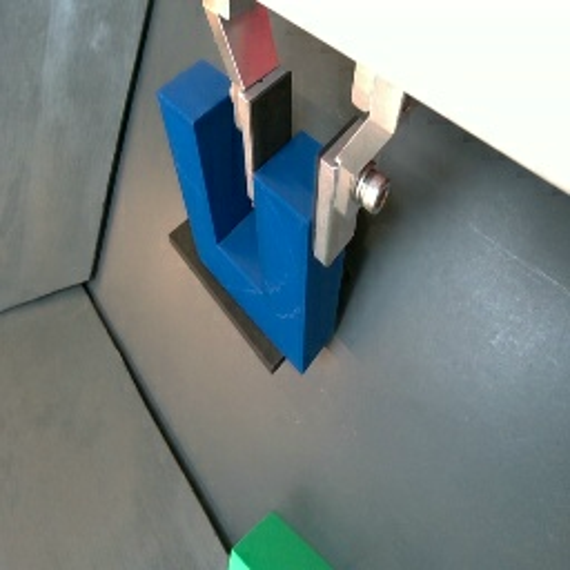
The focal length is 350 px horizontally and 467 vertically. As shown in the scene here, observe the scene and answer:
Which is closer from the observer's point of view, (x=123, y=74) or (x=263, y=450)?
(x=263, y=450)

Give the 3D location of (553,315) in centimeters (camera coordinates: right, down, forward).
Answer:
(12.7, 1.1, 15.9)

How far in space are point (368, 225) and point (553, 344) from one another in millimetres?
101

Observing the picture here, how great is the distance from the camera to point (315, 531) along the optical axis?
9.54 inches

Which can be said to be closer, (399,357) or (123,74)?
(399,357)

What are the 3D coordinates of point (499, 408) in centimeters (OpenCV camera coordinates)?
(11.1, 4.7, 17.3)

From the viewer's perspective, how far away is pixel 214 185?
0.183 m

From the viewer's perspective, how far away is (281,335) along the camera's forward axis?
0.199m

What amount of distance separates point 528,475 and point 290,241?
0.145 meters

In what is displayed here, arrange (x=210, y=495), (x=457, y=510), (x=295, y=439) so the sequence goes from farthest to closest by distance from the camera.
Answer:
(x=210, y=495) > (x=295, y=439) > (x=457, y=510)

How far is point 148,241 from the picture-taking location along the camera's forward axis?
346mm

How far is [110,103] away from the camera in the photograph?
1.135ft

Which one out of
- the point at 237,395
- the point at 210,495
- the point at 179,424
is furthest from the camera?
the point at 179,424

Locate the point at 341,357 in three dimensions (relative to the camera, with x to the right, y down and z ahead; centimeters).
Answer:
(4.1, 3.5, 22.4)

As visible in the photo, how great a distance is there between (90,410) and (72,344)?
0.072 m

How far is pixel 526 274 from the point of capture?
16.4cm

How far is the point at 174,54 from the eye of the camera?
0.310m

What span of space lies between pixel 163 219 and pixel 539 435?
0.304 m

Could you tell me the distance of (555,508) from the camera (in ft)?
0.530

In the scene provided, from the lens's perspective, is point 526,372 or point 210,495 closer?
point 526,372

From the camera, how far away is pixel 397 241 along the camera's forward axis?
0.200 meters

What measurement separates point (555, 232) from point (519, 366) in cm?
5.0

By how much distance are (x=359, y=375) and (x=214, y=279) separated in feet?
0.356
